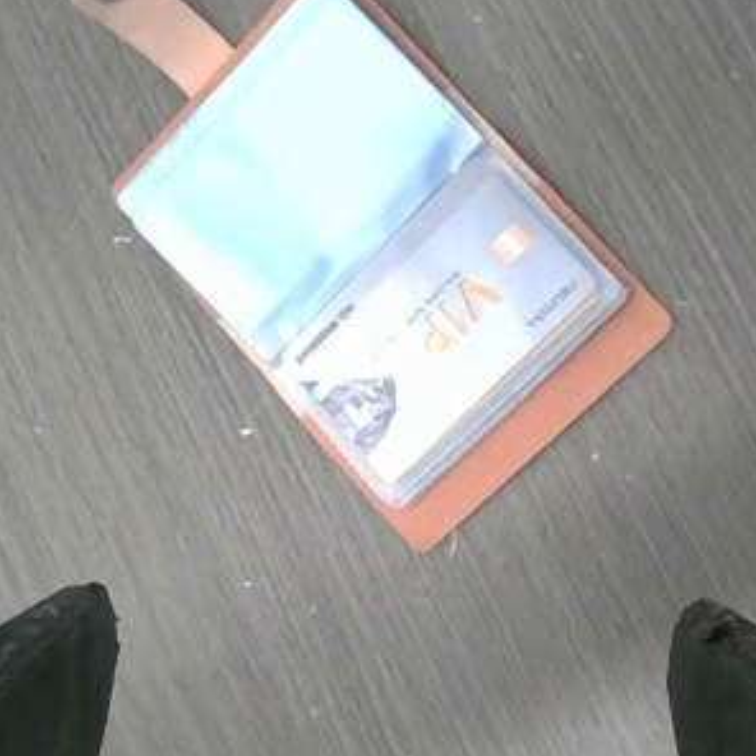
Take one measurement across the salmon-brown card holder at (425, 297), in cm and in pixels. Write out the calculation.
Physical size: about 10.1 cm
Edges: (204, 303), (449, 82)
Size in the image = sqrt((449 - 204)^2 + (303 - 82)^2) = 330 px
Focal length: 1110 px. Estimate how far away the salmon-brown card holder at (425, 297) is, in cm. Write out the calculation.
Distance = focal length * physical size / size in the image = 1110 * 10.1 / 330 = 34.0 cm
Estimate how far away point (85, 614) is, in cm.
14.0
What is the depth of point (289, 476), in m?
0.356
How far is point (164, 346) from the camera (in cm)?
36.6
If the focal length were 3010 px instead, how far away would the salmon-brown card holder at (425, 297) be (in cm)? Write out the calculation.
Distance = focal length * physical size / size in the image = 3010 * 10.1 / 330 = 92.1 cm
